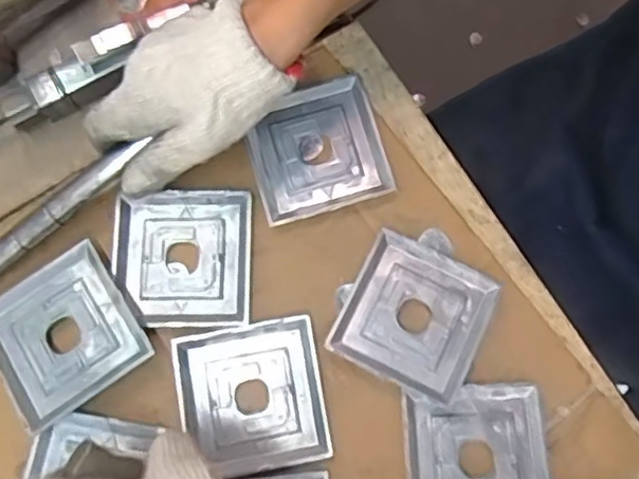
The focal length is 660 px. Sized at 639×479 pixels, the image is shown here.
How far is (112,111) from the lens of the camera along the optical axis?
406mm

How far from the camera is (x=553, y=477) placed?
1.412 ft

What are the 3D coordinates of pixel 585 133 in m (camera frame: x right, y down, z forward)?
(0.191, -0.076, 0.462)

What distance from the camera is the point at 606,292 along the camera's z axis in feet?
1.570

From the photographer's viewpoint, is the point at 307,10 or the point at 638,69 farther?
the point at 638,69

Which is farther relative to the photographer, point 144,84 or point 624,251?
point 624,251

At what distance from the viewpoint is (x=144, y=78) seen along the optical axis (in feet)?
1.301

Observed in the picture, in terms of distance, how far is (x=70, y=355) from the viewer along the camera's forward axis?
435mm

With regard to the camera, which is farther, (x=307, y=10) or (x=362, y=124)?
(x=362, y=124)

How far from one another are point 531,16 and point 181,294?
1030 mm

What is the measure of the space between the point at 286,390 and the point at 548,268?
214 millimetres

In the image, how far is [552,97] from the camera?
49.8 centimetres

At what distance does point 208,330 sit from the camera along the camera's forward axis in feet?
1.445

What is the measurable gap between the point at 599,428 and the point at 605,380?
3.2 cm

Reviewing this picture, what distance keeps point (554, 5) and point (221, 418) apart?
1089 millimetres

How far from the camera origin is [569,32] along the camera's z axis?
121.1 cm

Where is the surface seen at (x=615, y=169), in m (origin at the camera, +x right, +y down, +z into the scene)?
(0.205, -0.048, 0.446)

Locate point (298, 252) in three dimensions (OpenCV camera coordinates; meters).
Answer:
(-0.014, 0.008, 0.451)

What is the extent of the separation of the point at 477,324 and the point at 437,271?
0.044 meters

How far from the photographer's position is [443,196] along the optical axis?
18.03 inches

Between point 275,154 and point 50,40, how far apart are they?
0.615ft
